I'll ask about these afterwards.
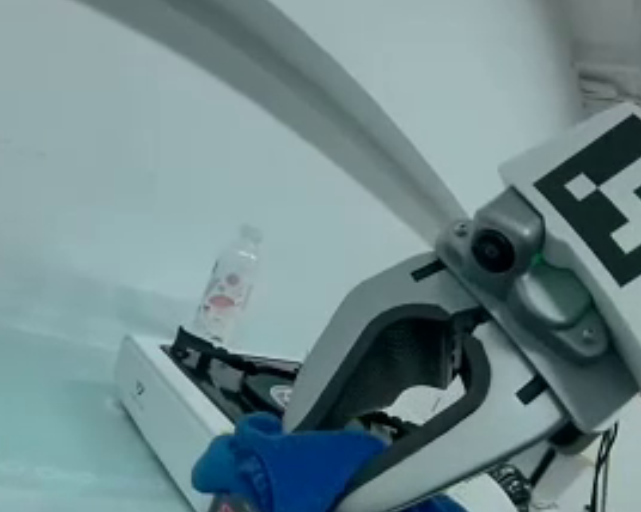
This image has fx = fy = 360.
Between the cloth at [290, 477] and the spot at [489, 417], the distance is 7.5 cm.
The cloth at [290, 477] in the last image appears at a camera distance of 10.7 cm.
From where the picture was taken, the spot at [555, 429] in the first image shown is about 10.9 cm away.
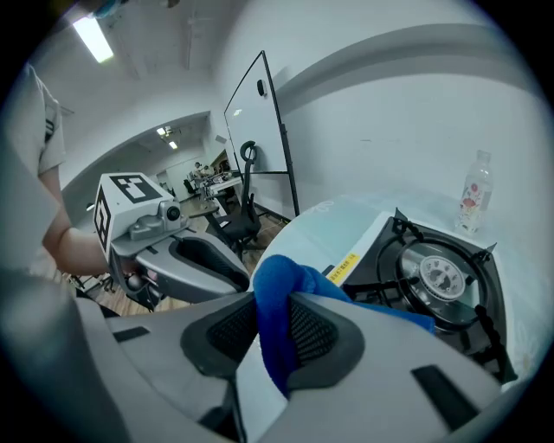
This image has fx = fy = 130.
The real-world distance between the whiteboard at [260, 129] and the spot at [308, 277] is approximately 115.6 cm.
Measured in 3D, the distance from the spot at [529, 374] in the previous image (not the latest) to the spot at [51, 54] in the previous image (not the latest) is 92.8 cm.
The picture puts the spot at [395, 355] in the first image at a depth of 16.1 cm.
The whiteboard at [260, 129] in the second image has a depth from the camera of 90.9 cm.
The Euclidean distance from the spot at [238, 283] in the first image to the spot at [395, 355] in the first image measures 45.5 cm.
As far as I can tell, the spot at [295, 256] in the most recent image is 30.2 cm from the camera.
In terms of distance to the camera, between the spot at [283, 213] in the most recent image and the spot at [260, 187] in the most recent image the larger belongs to the spot at [260, 187] in the most recent image.
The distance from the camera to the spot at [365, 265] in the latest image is 14.0 cm.
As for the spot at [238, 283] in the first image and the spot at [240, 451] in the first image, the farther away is the spot at [238, 283] in the first image.
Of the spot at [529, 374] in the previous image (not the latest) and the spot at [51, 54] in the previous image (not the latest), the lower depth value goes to the spot at [529, 374] in the previous image (not the latest).
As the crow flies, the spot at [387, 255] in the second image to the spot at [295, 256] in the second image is 19.4 cm.
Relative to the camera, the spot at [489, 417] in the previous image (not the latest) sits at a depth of 11.7 cm.
